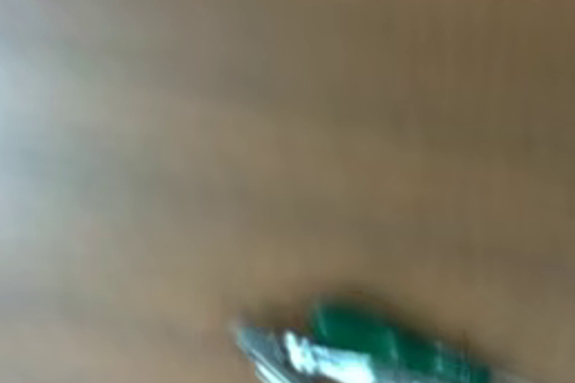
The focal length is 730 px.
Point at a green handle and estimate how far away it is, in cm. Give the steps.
Pixel: (350, 328)
Opposite edges: (311, 315), (488, 374)
Size in pixels = sqrt((488 - 311)^2 + (374 - 315)^2) = 187 px
True size ≈ 7.2 cm
Distance = focal length * true size / size in pixels = 730 * 7.2 / 187 = 28.1 cm
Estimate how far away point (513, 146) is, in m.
0.284
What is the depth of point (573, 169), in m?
0.283
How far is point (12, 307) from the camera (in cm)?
28.5
